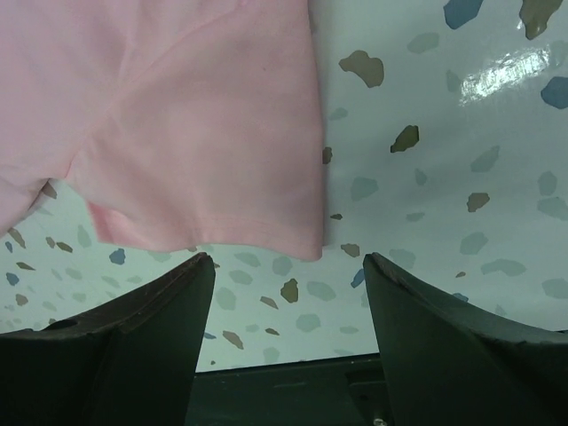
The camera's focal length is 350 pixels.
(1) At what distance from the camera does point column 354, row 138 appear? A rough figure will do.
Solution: Approx. 6 inches
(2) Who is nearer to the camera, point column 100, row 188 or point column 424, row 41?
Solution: Point column 424, row 41
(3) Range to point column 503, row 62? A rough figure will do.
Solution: Approx. 5 inches
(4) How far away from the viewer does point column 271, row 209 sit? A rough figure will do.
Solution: Approx. 8 inches
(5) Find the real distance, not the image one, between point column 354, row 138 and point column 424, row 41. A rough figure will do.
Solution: Approx. 2 inches
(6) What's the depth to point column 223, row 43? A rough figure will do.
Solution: Approx. 6 inches
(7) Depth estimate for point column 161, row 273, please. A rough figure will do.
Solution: Approx. 10 inches
